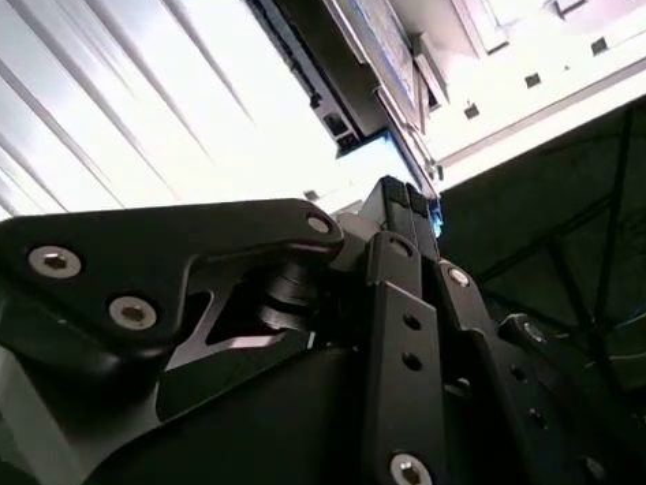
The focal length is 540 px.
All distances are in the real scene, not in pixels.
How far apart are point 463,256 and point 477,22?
110.9 centimetres

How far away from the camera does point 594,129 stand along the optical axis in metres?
1.145

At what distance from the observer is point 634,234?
1.272 meters

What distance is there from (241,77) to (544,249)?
1.140 m

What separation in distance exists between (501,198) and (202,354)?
1.248m

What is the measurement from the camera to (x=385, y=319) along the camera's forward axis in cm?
9.0

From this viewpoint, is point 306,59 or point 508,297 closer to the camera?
point 306,59

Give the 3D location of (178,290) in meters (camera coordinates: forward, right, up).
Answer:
(0.082, -0.021, -0.007)

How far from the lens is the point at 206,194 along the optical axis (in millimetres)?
383

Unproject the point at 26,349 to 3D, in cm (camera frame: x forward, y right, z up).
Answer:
(7.2, -3.8, -1.4)

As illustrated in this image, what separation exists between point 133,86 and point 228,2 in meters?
0.083

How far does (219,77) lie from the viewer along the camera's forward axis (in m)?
0.336

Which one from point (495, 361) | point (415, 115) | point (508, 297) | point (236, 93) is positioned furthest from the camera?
point (508, 297)

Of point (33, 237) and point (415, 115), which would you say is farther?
point (415, 115)

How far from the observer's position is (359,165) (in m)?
0.184

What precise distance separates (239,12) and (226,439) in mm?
294

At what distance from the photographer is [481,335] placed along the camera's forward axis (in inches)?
3.96

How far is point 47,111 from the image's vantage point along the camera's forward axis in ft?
1.186

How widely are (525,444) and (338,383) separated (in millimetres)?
29

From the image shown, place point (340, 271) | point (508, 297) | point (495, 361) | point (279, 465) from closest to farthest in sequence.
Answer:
1. point (279, 465)
2. point (495, 361)
3. point (340, 271)
4. point (508, 297)

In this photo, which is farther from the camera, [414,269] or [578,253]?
[578,253]

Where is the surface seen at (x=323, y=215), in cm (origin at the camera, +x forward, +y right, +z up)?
(12.0, 0.0, 0.6)

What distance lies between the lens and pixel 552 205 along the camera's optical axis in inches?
49.09
